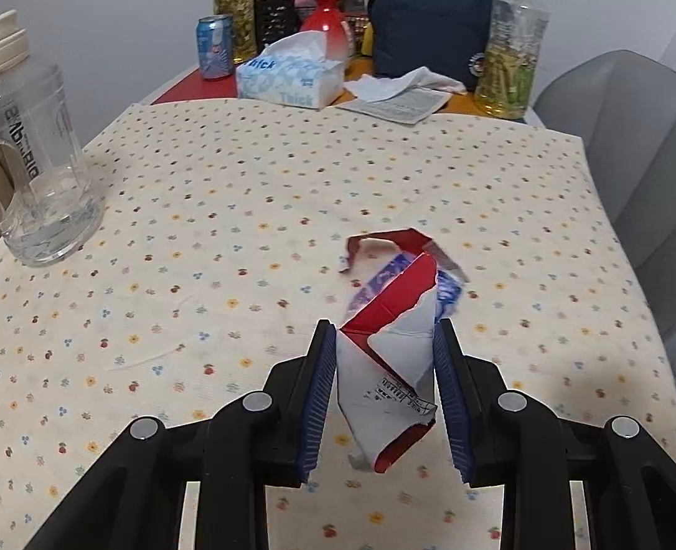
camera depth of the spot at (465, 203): 13.9 inches.
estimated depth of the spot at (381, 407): 4.6 inches.
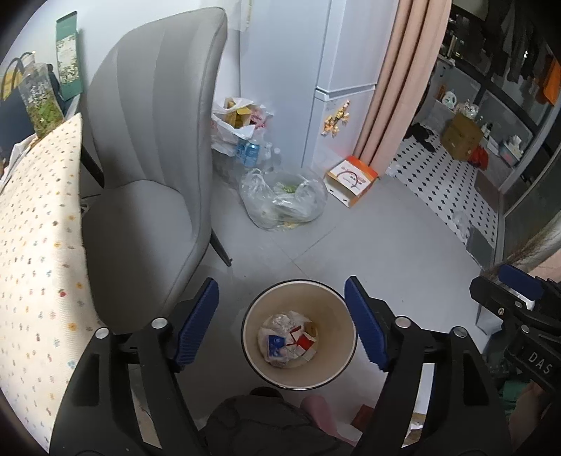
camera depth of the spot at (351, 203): 43.4 inches.
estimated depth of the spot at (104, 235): 17.3 inches.
